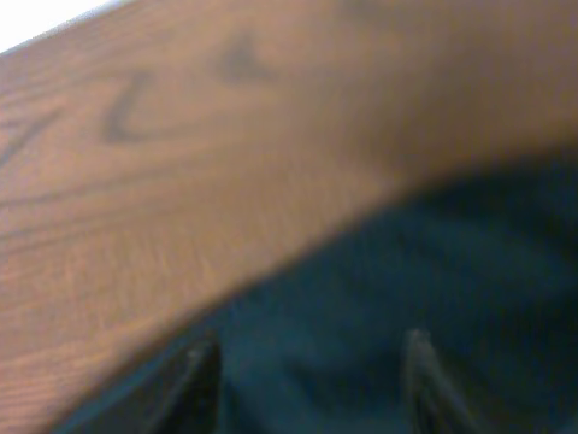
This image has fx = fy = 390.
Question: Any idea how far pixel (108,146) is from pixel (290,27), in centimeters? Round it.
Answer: 14 centimeters.

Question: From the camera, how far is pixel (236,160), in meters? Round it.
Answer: 0.23 meters.

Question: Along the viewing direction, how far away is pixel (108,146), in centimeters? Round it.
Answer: 26 centimeters.

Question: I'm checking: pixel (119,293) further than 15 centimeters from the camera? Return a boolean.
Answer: True

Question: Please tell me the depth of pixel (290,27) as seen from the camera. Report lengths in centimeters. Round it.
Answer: 23 centimeters.

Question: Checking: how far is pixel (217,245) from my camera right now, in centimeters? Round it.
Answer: 23 centimeters.

